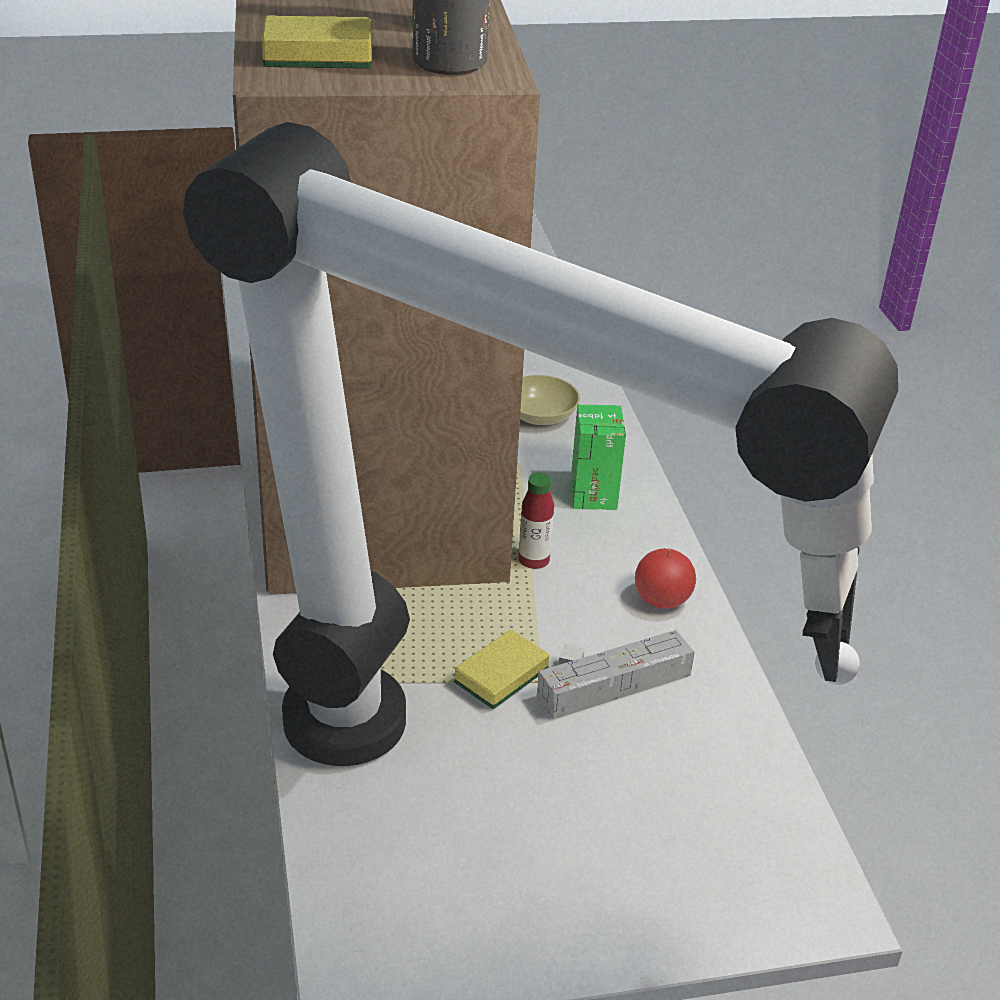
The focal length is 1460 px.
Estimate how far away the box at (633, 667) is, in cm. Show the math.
Physical size ~ 19.6 cm
Opposite edges: (538, 697), (692, 649)
Size in the image = sqrt((692 - 538)**2 + (697 - 649)**2) = 161 px
Depth = focal length * physical size / size in the image = 1460 * 19.6 / 161 = 177.7 cm
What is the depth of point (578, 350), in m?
1.217
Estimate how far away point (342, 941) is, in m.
1.445
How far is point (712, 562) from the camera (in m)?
3.300
